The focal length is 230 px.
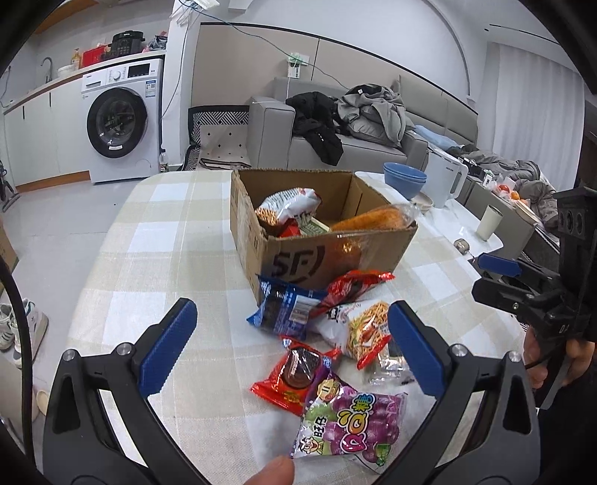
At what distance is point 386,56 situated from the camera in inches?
82.02

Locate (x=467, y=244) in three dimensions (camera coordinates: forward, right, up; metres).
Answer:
(0.744, 0.722, -0.043)

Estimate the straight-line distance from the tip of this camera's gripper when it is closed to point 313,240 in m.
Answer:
0.127

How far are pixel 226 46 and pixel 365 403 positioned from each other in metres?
2.643

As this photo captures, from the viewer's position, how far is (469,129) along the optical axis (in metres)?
2.984

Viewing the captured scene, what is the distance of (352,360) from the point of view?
0.253 m

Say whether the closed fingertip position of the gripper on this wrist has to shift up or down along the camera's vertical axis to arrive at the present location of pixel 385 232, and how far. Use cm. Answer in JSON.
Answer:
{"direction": "up", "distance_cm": 3.8}

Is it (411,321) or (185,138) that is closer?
(411,321)

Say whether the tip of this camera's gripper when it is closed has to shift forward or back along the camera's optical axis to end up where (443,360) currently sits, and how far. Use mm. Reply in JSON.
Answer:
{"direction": "back", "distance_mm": 72}

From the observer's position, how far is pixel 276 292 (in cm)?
24.7

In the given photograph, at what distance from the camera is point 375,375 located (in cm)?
22.2

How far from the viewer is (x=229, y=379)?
217 millimetres

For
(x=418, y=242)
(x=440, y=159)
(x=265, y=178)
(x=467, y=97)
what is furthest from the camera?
(x=467, y=97)

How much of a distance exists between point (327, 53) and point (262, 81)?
809 mm

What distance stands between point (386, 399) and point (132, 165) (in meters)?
2.025

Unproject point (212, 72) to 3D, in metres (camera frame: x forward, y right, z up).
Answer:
(1.801, -0.799, 1.635)

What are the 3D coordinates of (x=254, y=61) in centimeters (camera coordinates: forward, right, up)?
(184.5, -38.2, 176.6)

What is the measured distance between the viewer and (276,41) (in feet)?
5.750

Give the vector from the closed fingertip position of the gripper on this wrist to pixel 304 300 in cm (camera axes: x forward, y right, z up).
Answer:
(11.5, 1.4, -3.7)

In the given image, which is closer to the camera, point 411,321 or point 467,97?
point 411,321

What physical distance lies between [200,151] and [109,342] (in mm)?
2305

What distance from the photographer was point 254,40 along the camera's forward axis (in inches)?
66.80

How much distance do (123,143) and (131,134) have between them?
0.327ft

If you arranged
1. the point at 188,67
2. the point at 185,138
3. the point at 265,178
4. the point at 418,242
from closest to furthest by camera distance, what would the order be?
the point at 265,178, the point at 418,242, the point at 188,67, the point at 185,138

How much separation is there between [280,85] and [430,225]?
6.807ft

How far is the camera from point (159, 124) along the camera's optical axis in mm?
1386

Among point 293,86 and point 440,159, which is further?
point 293,86
